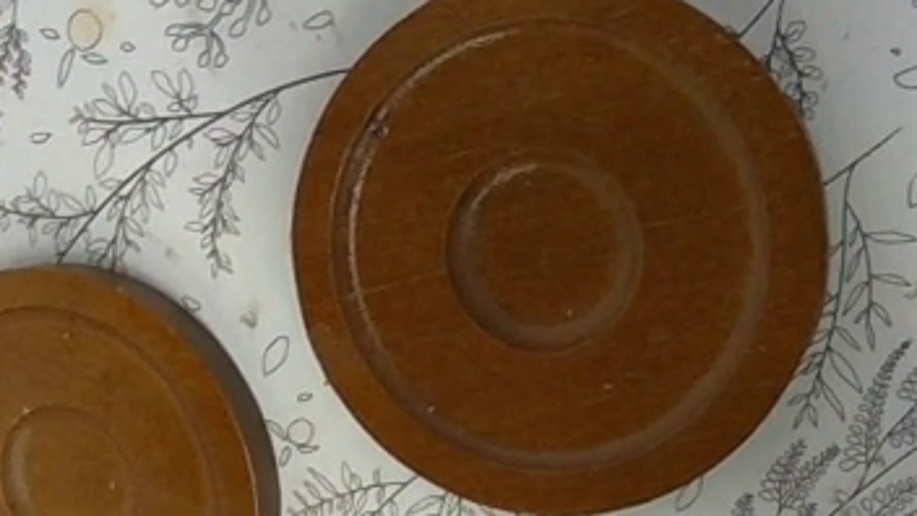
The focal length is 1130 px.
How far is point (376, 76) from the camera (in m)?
0.228
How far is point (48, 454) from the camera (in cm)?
27.9
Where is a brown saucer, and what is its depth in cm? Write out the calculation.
Pixel: (561, 215)
Opposite edges: (295, 243), (824, 243)
Size in pixels = 824 − 295 = 529 px
Real size ≈ 10.8 cm
Distance from the camera = focal length × real size ÷ size in pixels = 1130 × 10.8 ÷ 529 = 23.1 cm
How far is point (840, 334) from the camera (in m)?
0.223
